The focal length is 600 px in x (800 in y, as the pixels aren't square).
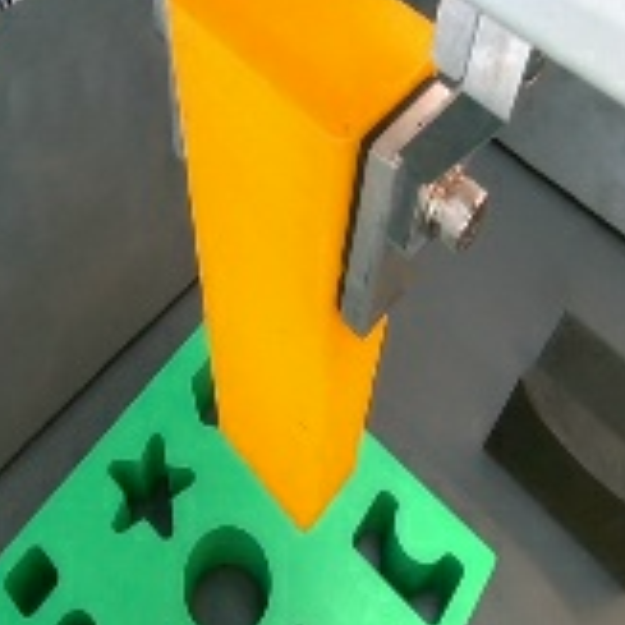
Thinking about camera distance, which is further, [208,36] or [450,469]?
[450,469]

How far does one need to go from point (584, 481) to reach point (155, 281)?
33.7 centimetres

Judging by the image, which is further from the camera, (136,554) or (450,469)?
(450,469)

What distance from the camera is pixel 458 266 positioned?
56.0 centimetres

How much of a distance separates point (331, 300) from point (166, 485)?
1.038 ft

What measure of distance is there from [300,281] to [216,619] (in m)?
0.294

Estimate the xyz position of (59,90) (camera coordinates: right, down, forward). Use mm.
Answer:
(-184, -122, 421)

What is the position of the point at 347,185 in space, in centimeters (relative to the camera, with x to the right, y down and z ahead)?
(0.7, -1.9, 12.2)

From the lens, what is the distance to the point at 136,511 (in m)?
0.413

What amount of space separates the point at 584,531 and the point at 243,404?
31.9 cm

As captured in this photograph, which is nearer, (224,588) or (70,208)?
(224,588)

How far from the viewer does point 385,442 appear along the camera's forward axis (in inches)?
18.40

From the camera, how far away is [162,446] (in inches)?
15.84

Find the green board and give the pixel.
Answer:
(55, 584)

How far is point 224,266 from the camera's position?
173mm

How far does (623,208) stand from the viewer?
0.589m

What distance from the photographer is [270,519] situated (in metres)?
0.373

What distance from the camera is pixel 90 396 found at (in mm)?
458
